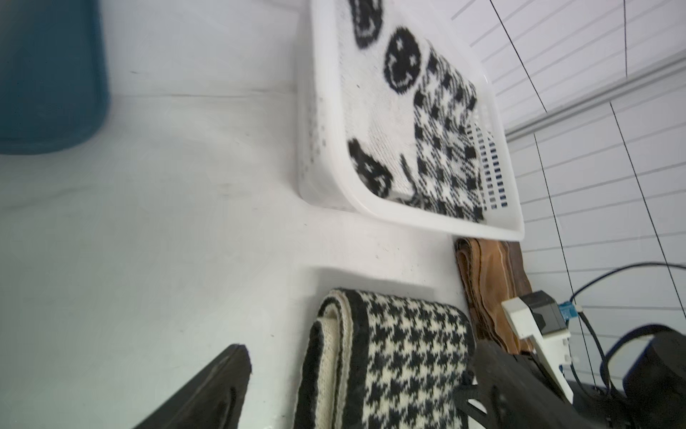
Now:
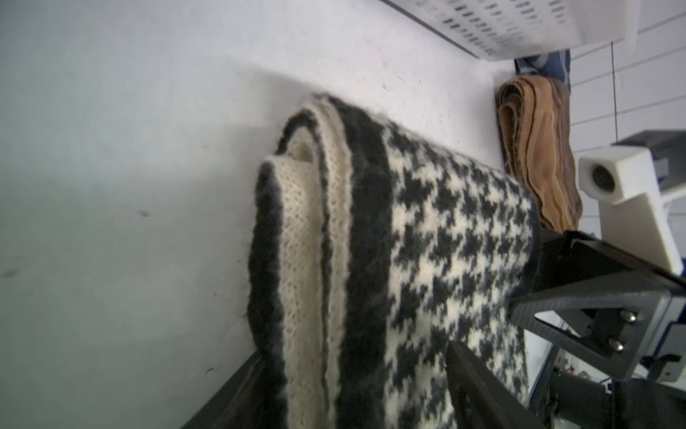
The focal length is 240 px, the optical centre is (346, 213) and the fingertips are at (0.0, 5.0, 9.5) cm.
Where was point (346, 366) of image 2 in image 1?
[344, 420]
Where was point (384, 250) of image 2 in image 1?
[364, 366]
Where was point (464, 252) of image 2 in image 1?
[410, 365]
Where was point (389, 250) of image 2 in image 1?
[366, 365]
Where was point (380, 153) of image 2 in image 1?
[365, 320]
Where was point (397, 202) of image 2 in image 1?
[371, 342]
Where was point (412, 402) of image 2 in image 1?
out of view
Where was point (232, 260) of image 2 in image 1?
[295, 363]
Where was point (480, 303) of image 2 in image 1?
[424, 398]
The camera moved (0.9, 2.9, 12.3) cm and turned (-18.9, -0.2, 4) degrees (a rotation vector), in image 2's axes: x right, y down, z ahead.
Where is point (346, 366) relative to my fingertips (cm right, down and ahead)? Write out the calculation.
Same point in image 1: (344, 420)
Lens distortion: small, but non-square pixels can throw off triangulation
Depth by eye: about 7.0 cm
Right of the camera: about 0.0 cm
Down from the camera: about 4.2 cm
From the fingertips = (right, down, depth) - fingertips = (0.0, 4.2, 7.0) - (0.0, 5.0, 9.5) = (0.0, -0.8, -2.5) cm
Would the fingertips close on that exact spot? no
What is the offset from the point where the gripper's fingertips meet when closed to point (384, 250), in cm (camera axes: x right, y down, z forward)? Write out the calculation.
Same point in image 1: (364, 366)
Lens distortion: small, but non-square pixels can throw off triangulation
Depth by eye: about 7.6 cm
Right of the camera = (x - centre x) * depth / focal length = (384 - 346) * 7.6 / 240 = 1.2 cm
Down from the camera = (y - centre y) * depth / focal length = (250 - 213) * 7.6 / 240 = 1.2 cm
From the fingertips = (right, down, depth) - fingertips = (1.2, 1.2, 7.6) - (0.0, 5.0, 9.5) = (1.2, -3.8, -1.9) cm
Would the fingertips close on that exact spot? no
